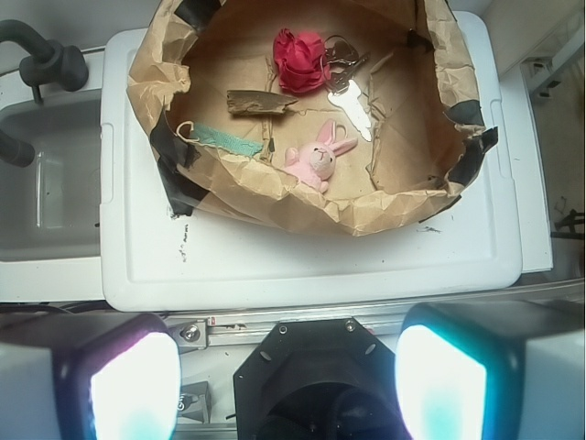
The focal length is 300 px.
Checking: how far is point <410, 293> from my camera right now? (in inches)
Close to 11.3 inches.

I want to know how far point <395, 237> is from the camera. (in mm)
Roughly 293 millimetres.

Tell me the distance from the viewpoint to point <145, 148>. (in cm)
About 30.5 centimetres from the camera.

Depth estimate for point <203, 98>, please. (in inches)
It's about 11.8 inches away.

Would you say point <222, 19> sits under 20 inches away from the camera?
Yes.

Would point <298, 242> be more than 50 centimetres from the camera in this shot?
No.

